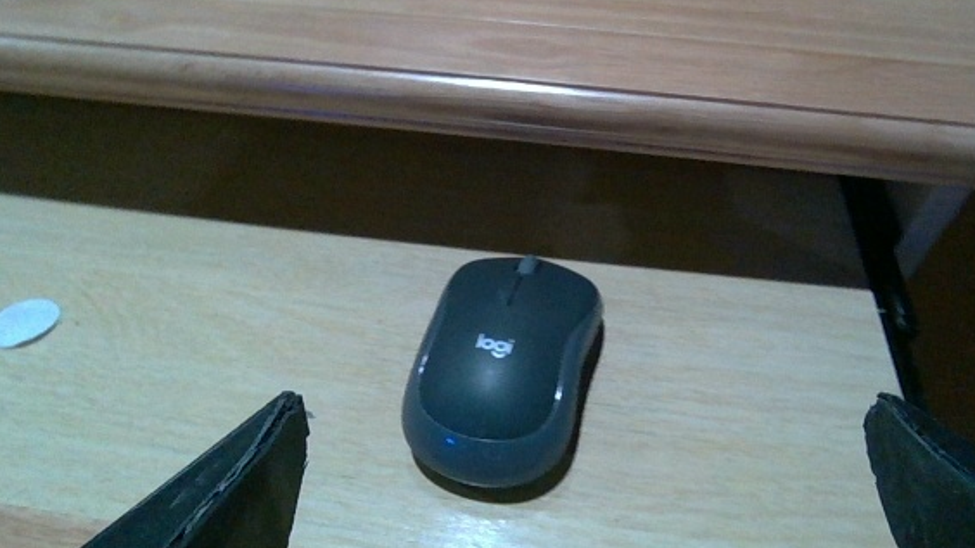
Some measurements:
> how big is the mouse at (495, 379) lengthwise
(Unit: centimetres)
Around 8.0 cm
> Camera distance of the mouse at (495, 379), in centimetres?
Around 20.6 cm
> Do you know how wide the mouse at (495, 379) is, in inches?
Around 2.1 in
